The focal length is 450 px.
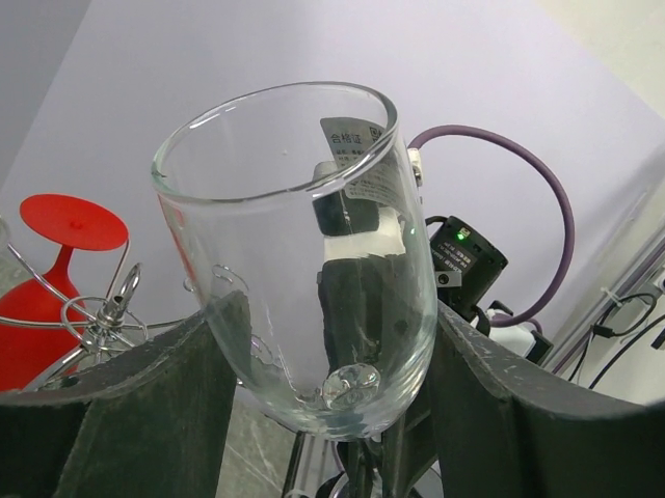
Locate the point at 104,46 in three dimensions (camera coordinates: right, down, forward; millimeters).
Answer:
(-381, -341, 766)

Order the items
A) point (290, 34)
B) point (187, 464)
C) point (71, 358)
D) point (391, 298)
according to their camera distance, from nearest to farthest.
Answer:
point (187, 464) < point (391, 298) < point (71, 358) < point (290, 34)

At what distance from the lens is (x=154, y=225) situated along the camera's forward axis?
0.83 m

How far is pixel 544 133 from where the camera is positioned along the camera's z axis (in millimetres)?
762

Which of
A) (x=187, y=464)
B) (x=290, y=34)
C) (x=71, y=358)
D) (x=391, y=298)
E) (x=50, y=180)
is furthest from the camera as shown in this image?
(x=50, y=180)

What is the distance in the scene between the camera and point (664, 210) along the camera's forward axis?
0.81 metres

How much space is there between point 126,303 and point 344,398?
229mm

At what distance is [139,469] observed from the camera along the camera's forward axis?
77mm

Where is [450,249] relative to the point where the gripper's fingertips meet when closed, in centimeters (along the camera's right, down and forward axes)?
(8.2, -1.8, 16.3)

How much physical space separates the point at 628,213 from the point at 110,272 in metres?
0.96

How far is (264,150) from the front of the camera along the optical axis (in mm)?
151

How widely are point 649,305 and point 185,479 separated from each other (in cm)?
82.6

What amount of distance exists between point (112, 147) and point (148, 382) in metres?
0.83

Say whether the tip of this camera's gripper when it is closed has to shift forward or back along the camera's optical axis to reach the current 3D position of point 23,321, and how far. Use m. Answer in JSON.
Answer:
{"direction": "forward", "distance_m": 0.214}

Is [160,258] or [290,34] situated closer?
[290,34]

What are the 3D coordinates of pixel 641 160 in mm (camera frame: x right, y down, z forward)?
(550, -158, 767)

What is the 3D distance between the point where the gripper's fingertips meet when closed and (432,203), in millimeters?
665

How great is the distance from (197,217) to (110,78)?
80.9 centimetres

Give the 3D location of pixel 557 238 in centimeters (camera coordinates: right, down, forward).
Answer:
(40.8, -2.0, 79.2)

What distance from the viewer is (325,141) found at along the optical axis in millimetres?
154

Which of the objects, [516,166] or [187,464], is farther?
[516,166]

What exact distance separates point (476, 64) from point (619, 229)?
407 millimetres

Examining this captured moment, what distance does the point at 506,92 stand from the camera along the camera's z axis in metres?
0.75

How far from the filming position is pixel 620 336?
2.143 feet

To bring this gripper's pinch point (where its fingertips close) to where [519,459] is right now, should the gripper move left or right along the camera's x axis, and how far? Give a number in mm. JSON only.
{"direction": "right", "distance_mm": 27}

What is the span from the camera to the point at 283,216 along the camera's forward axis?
0.10 metres

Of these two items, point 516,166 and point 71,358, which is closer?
point 71,358
